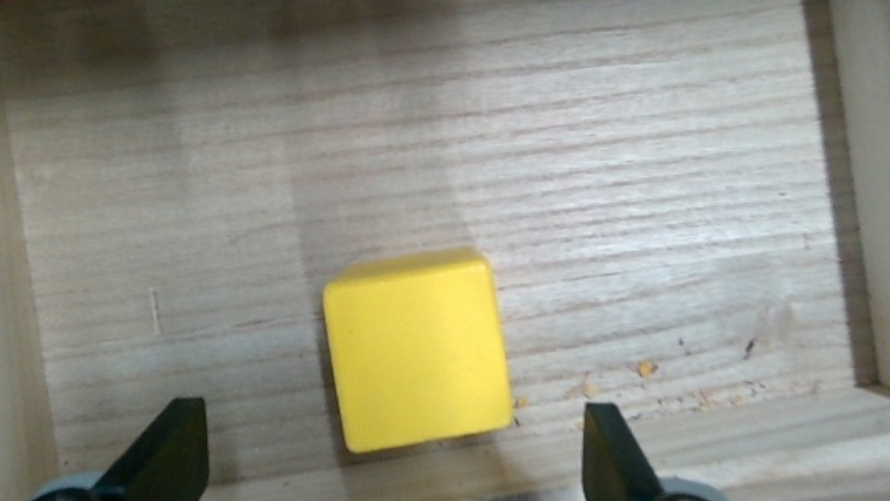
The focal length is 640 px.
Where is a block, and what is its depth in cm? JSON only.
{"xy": [411, 322], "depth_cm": 18.3}
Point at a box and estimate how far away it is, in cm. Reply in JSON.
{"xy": [688, 115], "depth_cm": 23.4}
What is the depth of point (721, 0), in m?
0.23
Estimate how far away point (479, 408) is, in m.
0.18
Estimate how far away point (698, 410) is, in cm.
23.5
